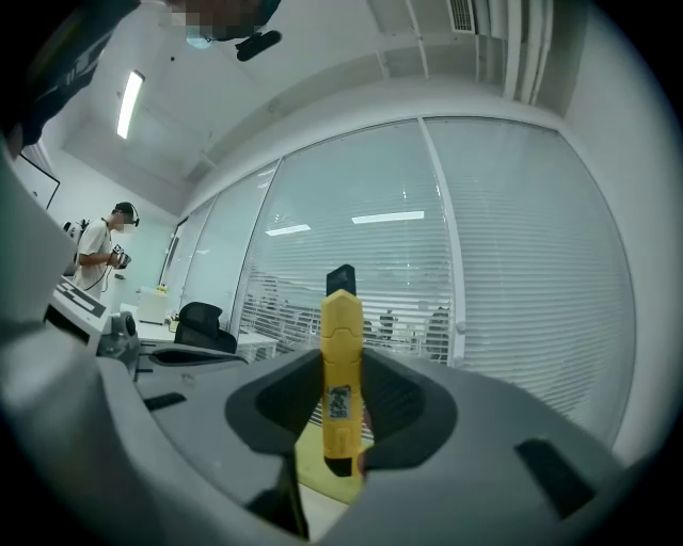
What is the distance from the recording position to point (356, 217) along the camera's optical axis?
683 mm

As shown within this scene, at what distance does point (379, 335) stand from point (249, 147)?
262.3 centimetres

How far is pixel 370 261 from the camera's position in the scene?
0.60 meters

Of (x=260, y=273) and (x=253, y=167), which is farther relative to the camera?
(x=253, y=167)

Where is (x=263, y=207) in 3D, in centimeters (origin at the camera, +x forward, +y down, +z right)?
(99.9, -43.6, -54.1)

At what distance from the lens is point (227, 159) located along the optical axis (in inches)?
77.61

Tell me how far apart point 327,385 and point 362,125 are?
1.34 meters

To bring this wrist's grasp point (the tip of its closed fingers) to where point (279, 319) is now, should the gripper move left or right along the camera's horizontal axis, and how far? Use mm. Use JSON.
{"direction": "left", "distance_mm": 283}

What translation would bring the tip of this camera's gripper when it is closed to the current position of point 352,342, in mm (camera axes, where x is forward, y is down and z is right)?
(1, -2, 15)

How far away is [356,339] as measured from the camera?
10.8cm

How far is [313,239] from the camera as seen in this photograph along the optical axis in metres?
0.74

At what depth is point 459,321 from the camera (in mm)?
412

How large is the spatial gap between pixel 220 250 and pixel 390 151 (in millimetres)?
1350

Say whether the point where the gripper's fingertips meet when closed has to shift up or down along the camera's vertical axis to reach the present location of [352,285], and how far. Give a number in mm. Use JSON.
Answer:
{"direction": "up", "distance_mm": 42}

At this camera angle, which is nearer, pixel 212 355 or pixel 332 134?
pixel 212 355

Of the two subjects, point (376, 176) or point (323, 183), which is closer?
point (376, 176)

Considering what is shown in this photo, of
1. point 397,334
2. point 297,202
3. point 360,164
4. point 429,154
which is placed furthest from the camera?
point 297,202

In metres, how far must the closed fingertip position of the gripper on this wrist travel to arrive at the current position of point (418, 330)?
0.47

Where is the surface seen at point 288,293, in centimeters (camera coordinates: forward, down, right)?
(71.3, 10.6, -24.4)

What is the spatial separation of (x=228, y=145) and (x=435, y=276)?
3447 millimetres

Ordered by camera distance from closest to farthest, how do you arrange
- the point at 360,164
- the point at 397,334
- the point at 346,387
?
the point at 346,387
the point at 397,334
the point at 360,164

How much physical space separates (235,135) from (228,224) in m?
2.06

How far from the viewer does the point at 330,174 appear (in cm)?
83.7

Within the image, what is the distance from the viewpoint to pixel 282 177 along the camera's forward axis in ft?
3.39

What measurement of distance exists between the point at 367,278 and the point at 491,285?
428 mm

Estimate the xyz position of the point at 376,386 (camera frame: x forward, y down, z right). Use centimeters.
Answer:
(8.5, 7.1, 2.1)

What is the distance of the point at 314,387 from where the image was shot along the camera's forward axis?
3.71 inches
